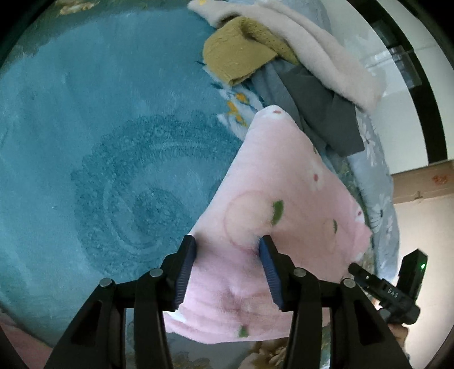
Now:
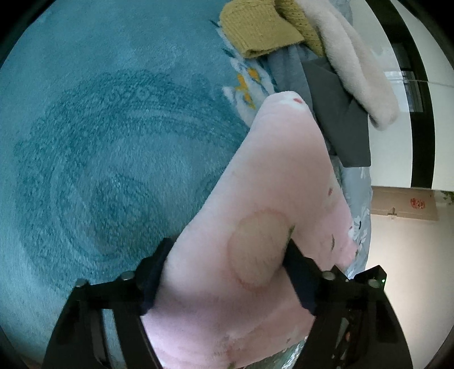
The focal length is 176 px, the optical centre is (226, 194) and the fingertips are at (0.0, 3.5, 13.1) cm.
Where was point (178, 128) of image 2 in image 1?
[188, 152]
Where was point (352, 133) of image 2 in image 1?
[339, 125]
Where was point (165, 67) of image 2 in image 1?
[170, 110]
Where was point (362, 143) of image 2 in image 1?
[353, 132]
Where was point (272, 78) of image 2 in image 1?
[259, 96]
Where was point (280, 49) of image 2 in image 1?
[258, 70]
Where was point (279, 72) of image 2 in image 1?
[263, 90]
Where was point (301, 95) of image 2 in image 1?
[281, 105]
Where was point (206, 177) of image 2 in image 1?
[215, 183]
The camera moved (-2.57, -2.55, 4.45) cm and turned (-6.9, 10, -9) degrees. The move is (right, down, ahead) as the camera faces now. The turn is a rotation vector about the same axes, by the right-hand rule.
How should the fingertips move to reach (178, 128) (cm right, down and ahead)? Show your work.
Same point in image 1: (188, 152)
Lens distortion: too large to triangulate
Estimated depth ≈ 12.5 cm
Right of the camera ≈ -3.7 cm
Down from the camera ≈ -5.1 cm
From the fingertips = (right, down, depth) − fingertips = (-3.7, -5.1, 12.5) − (0.0, 3.5, 13.1) = (-3.7, -8.6, -0.6) cm
Would closing now pinch that exact spot? no
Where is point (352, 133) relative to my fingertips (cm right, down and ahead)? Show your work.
Same point in image 1: (339, 125)
Lens distortion: too large to triangulate
Estimated depth ≈ 18.8 cm
Right of the camera ≈ 17.7 cm
Down from the camera ≈ -8.5 cm
From the fingertips = (right, down, depth) − fingertips = (17.7, -8.5, 18.8) − (0.0, 3.5, 13.1) = (17.7, -12.0, 5.7) cm
Would closing now pinch that exact spot? no
